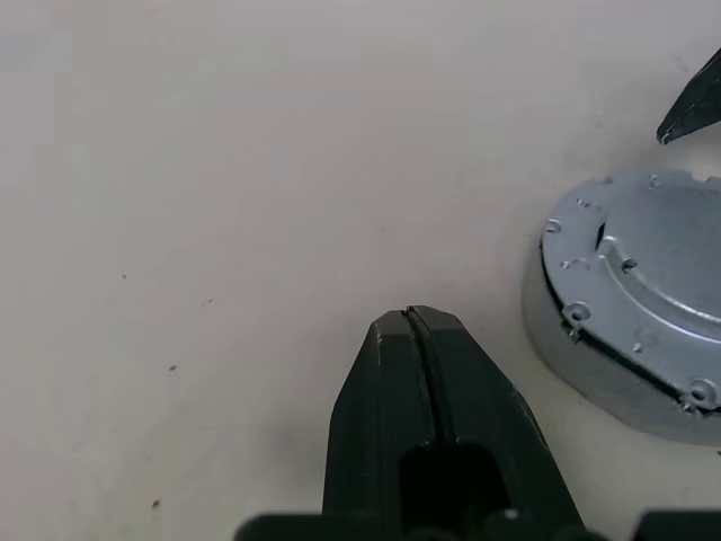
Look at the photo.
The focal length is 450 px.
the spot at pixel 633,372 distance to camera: 11.6cm.
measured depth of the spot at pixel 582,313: 11.9cm.
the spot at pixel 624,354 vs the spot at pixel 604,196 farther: The spot at pixel 604,196.
